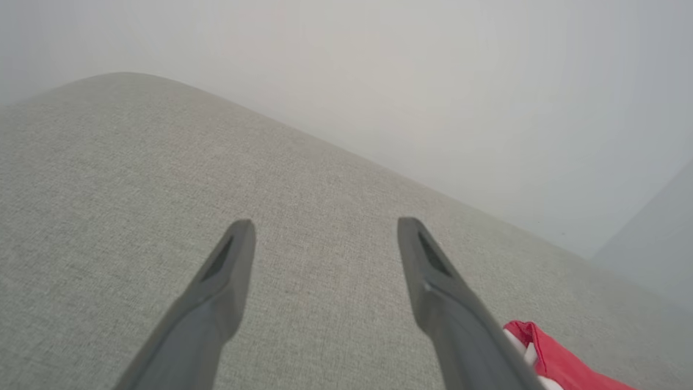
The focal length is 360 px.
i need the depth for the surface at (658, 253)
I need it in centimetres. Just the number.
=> 78.8
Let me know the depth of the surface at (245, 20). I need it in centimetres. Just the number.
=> 60.8
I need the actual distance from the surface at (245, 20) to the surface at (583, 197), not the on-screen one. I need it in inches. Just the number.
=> 29.5
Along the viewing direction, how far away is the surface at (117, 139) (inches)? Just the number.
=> 12.6
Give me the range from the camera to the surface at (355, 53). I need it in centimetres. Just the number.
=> 62.9
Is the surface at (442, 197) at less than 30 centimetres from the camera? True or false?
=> False
